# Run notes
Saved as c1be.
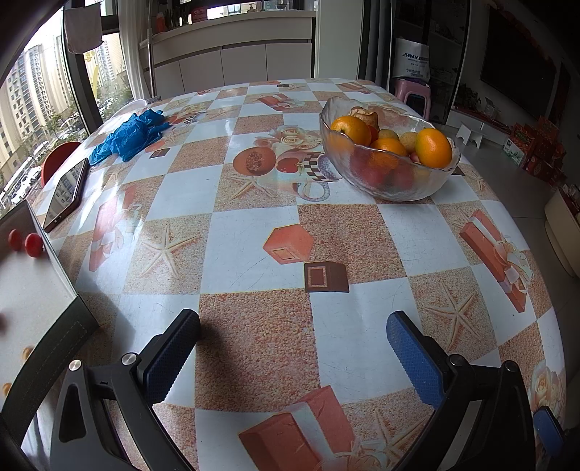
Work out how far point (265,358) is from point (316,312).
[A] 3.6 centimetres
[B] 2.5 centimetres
[A] 3.6 centimetres
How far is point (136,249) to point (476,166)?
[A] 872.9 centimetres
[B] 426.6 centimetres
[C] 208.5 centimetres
[C] 208.5 centimetres
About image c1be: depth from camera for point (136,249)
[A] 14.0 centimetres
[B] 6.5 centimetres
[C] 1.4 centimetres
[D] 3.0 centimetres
[A] 14.0 centimetres
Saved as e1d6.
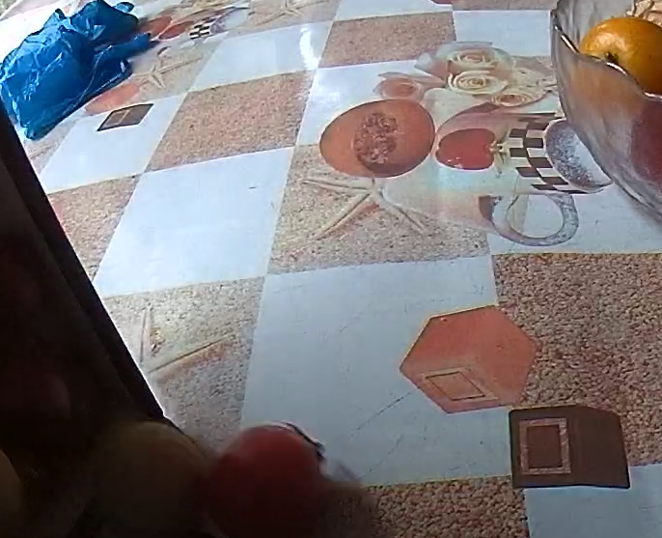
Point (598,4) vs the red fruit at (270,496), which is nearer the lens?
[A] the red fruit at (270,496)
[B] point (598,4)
[A] the red fruit at (270,496)
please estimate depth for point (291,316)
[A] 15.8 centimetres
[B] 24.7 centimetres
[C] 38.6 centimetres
[A] 15.8 centimetres
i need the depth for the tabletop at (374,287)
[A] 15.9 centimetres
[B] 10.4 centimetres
[A] 15.9 centimetres
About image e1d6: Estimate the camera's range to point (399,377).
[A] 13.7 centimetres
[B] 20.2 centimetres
[A] 13.7 centimetres
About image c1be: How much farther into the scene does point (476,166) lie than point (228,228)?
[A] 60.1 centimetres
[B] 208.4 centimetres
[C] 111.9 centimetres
[C] 111.9 centimetres
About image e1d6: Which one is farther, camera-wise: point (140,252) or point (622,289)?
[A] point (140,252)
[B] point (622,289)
[A] point (140,252)
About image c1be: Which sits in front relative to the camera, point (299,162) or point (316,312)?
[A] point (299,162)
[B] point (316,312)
[B] point (316,312)
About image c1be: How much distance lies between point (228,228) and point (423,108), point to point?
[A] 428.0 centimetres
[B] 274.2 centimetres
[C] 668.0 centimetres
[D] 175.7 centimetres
[D] 175.7 centimetres
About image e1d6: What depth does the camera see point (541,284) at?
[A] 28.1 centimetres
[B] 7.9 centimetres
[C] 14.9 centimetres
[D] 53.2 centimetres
[C] 14.9 centimetres
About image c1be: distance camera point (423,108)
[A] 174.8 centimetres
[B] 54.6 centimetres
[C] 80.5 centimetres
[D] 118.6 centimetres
[D] 118.6 centimetres
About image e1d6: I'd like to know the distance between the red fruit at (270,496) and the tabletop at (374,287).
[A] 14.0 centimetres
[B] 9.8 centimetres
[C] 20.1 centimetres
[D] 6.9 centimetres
[D] 6.9 centimetres
